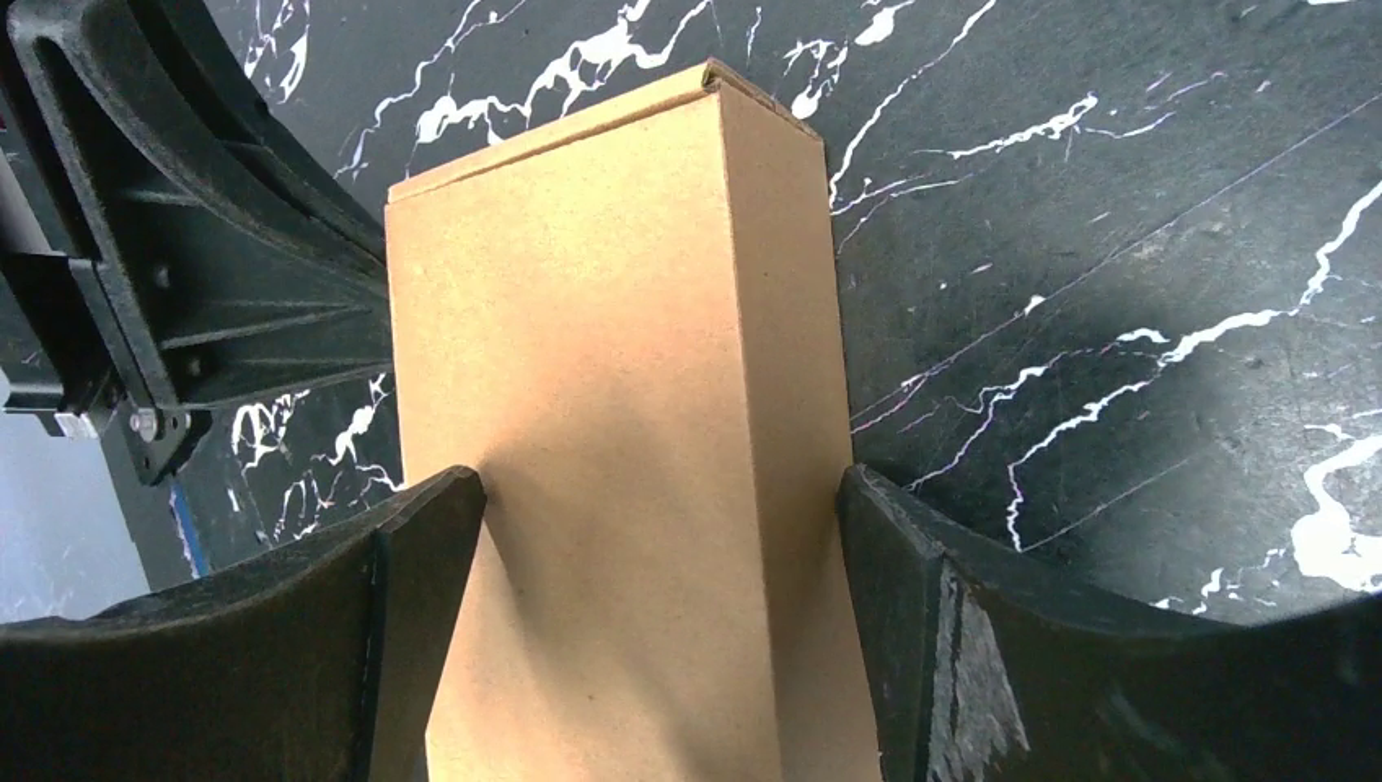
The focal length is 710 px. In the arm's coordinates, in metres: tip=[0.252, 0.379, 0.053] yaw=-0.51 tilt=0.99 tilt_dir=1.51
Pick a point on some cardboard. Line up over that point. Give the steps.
Cardboard: at (621, 354)
Where the gripper would land: (655, 481)
Error right in the image ≈ 0.005 m, ignoring height (the point only appears left of the landing spot because of the viewpoint)
Error up in the image ≈ 0.027 m
Image right, in the arm's axes = (cos(yaw), sin(yaw)) = (cos(-0.51), sin(-0.51)) = (0.873, -0.488)
Image up, in the arm's axes = (-sin(yaw), cos(yaw)) = (0.488, 0.873)
Move = error right × image right + error up × image up = 0.005 × (0.873, -0.488) + 0.027 × (0.488, 0.873) = (0.018, 0.021) m
Goal = tip + move = (0.252, 0.379) + (0.018, 0.021) = (0.270, 0.400) m
Distance to move = √(0.018² + 0.021²) = 0.028 m
Lined up before moving (within 0.02 m)? 0.028 ≥ 0.02, so no
